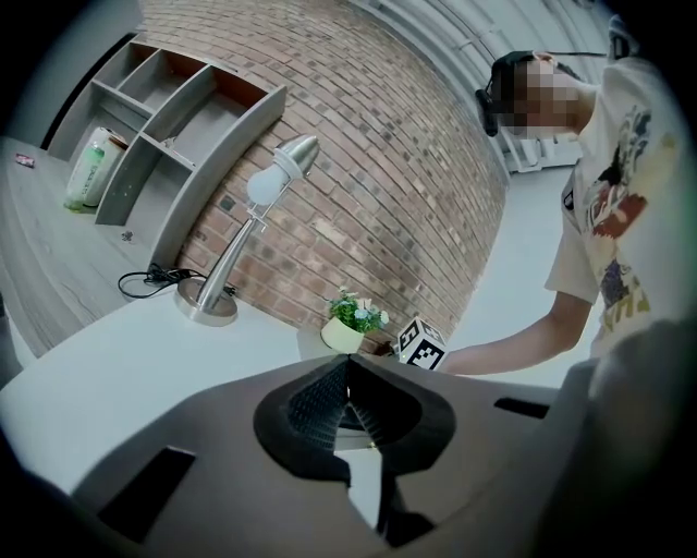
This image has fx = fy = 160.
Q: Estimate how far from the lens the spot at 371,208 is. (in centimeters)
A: 58.2 cm
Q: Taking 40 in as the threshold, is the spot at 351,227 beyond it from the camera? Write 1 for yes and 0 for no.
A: 0
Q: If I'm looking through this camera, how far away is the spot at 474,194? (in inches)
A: 31.8 in
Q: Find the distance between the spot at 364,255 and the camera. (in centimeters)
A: 60.6 cm
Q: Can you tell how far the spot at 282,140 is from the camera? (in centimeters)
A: 42.2 cm
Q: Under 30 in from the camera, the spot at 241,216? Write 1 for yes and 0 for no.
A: 1
